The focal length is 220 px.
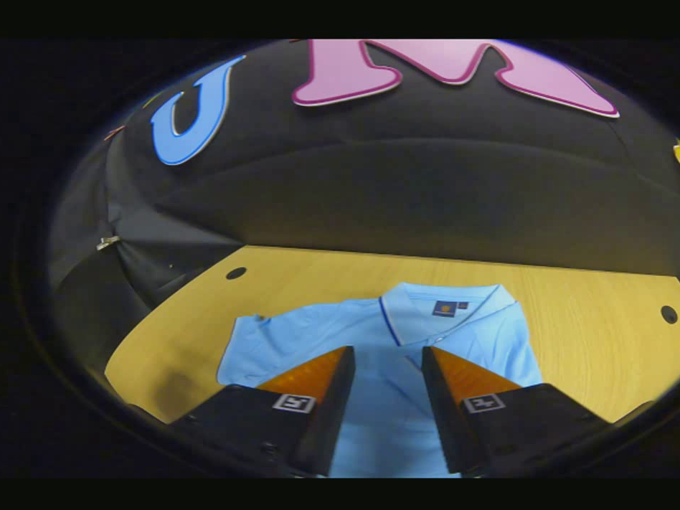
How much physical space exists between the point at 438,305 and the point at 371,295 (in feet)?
0.359

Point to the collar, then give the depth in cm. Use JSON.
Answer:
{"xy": [444, 305], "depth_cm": 26.5}

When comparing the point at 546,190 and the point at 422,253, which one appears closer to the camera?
the point at 546,190

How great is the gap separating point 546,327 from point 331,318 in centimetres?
31.0

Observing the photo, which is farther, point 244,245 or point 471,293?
point 244,245

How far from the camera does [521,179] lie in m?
0.175

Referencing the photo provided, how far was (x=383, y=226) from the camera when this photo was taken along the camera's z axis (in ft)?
1.163

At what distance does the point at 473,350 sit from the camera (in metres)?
0.186

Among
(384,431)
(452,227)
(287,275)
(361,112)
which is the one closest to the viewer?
(384,431)

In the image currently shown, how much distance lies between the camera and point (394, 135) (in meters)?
0.215

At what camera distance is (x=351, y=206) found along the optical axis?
1.133 feet

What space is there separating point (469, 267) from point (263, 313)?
386 millimetres

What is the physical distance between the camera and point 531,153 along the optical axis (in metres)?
0.139

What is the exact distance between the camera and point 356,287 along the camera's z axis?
1.203 feet

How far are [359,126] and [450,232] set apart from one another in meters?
0.226

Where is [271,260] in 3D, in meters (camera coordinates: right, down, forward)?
(-0.176, 0.013, 0.531)

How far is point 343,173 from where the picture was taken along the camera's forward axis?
294 mm

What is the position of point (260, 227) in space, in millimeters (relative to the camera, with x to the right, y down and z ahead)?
(-203, -81, 508)
